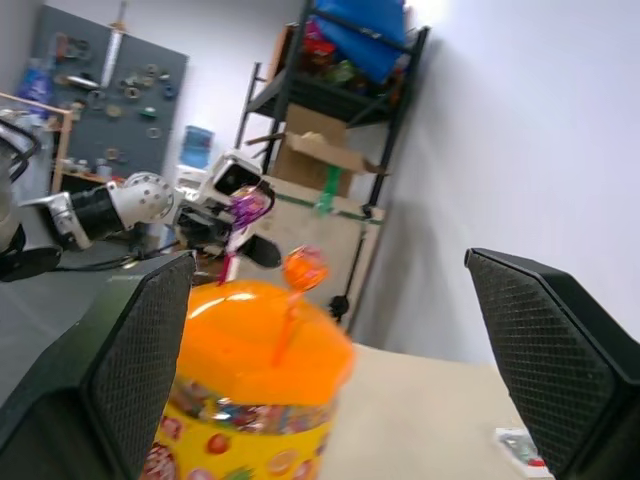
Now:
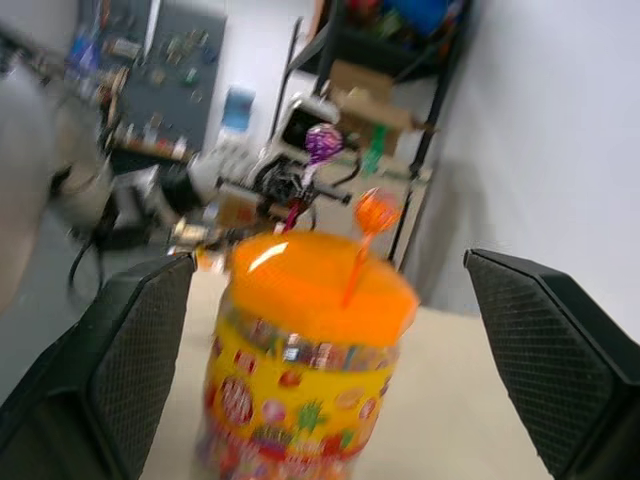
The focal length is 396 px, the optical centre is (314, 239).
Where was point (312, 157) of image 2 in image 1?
moved
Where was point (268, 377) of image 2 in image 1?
[195, 443]
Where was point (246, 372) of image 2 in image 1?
[172, 439]
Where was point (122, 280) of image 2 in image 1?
on the gripper
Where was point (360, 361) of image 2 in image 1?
[294, 420]
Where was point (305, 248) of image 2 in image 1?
[235, 303]
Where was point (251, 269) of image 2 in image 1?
hidden
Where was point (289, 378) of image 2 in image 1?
[217, 443]
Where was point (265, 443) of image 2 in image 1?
out of view
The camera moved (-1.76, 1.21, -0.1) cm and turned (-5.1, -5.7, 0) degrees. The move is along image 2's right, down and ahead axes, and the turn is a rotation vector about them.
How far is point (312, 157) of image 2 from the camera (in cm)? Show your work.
In image 1: it moved, so can't triangulate
Estimated depth ~ 29.1 cm
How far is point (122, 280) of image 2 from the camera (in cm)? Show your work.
In image 1: it moves with the camera, so can't triangulate
Estimated depth ~ 7.7 cm
